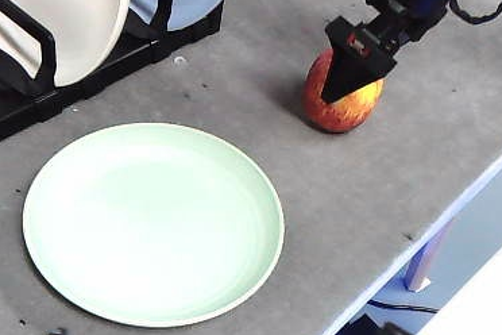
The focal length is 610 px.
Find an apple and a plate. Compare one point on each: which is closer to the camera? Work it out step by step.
Apple: pixel (339, 116), depth ≈ 56.4 cm
Plate: pixel (153, 222), depth ≈ 49.6 cm
Depths: 49.6 < 56.4
Answer: plate
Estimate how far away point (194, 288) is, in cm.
46.2
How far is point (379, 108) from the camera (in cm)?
62.4
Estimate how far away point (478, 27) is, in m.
0.73
